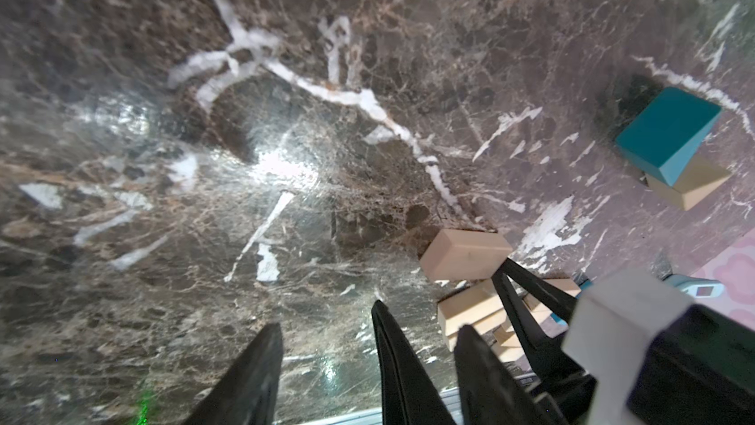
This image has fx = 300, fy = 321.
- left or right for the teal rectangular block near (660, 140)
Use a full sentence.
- Relative to my fingers, the teal rectangular block near (660, 140) is on my right.
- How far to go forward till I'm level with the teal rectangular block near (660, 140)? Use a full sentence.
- The approach-axis offset between the TCP and the teal rectangular block near (660, 140) is 10.5 centimetres.
